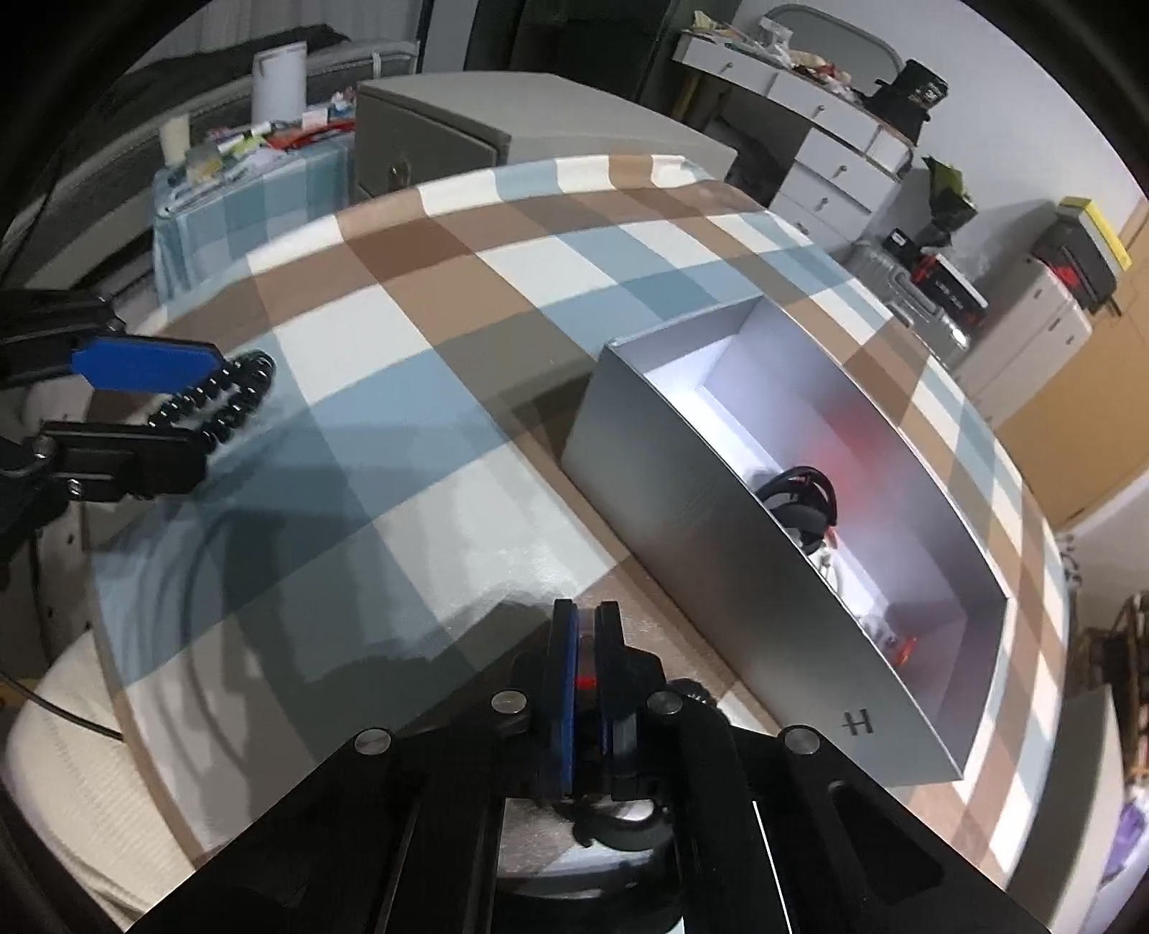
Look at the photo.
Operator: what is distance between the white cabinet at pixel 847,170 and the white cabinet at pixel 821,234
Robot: 280 millimeters
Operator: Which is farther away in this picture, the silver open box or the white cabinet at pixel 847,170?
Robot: the white cabinet
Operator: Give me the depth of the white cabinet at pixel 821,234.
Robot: 1206 millimeters
